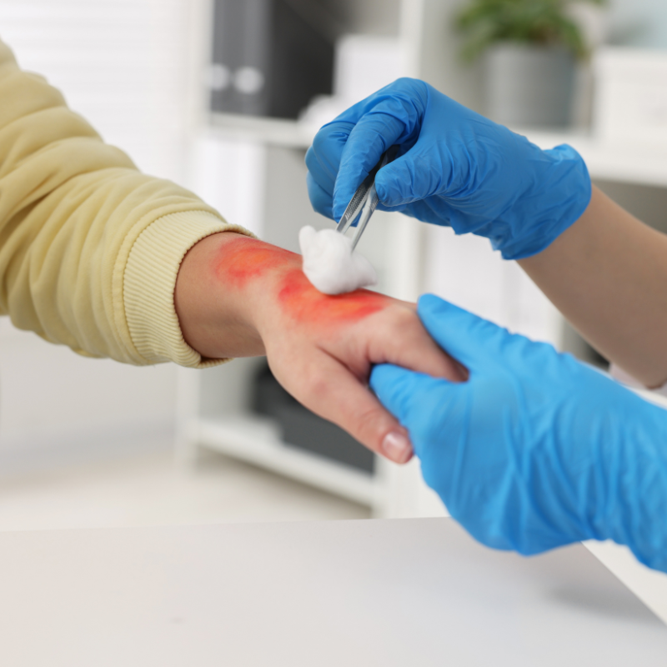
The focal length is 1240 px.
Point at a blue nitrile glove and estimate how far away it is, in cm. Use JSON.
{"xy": [448, 168], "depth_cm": 74.9}
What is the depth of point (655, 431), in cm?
60.8
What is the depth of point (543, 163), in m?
0.814
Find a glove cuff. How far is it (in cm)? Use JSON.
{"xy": [549, 208], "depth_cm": 81.4}
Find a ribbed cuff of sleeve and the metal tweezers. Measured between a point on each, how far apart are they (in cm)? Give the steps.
Ribbed cuff of sleeve: pixel (162, 286), depth ≈ 74.8 cm
Metal tweezers: pixel (363, 202), depth ≈ 71.3 cm
Gap across the image ≈ 13.0 cm
Depth gap = 74.8 - 71.3 = 3.5 cm
Distance = √(gap across the image² + depth gap²) = √(13.0² + 3.5²) = 13.5 cm
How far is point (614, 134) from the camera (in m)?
1.216
